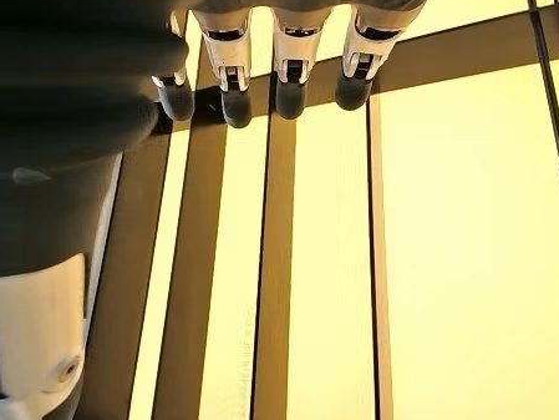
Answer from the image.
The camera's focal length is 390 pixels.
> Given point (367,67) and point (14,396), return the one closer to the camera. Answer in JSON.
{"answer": "point (14,396)"}
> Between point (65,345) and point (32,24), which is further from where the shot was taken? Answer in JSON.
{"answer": "point (65,345)"}
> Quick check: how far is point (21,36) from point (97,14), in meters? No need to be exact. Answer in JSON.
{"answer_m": 0.01}
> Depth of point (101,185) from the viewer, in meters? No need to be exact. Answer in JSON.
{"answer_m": 0.06}
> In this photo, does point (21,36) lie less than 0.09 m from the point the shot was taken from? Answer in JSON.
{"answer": true}
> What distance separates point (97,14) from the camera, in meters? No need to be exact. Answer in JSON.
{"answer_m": 0.05}
